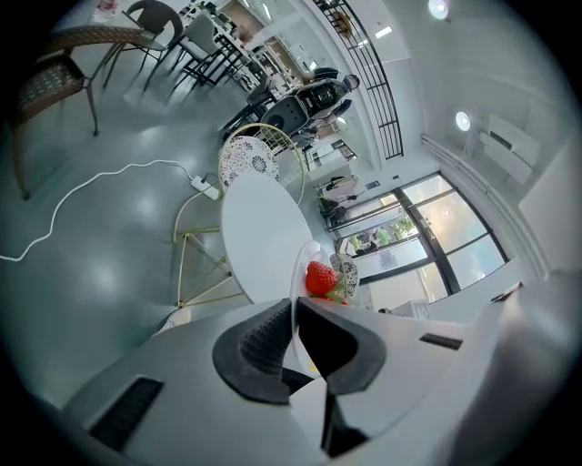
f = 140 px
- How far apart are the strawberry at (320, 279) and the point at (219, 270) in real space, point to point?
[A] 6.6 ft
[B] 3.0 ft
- [B]
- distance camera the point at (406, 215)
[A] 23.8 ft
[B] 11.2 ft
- [B]
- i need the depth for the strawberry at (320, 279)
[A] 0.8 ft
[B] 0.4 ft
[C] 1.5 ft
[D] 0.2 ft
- [B]
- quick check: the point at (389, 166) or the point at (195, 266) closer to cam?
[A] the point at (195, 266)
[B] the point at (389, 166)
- [A]
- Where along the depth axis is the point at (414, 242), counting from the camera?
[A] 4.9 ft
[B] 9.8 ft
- [B]
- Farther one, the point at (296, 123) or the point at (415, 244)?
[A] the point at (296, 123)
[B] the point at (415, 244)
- [B]
